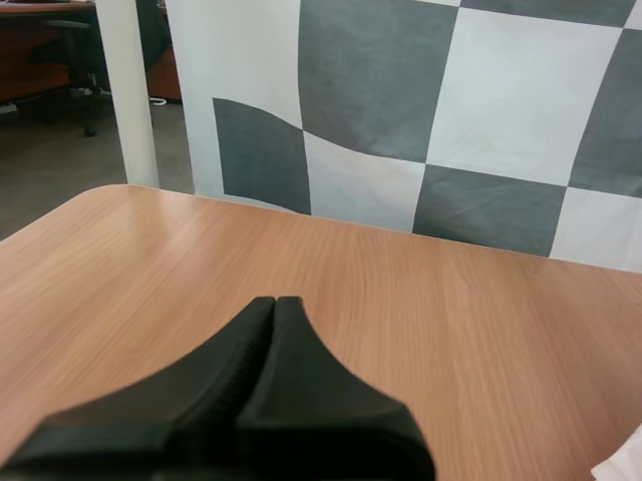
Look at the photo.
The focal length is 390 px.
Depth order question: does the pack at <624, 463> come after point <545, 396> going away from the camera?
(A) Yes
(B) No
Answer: (B)
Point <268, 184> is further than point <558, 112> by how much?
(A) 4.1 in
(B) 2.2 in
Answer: (A)
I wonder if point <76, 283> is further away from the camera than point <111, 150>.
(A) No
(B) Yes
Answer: (A)
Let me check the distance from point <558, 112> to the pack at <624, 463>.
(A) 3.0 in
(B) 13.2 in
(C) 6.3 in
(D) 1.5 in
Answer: (B)
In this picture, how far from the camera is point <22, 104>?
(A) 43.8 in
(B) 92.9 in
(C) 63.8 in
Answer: (B)
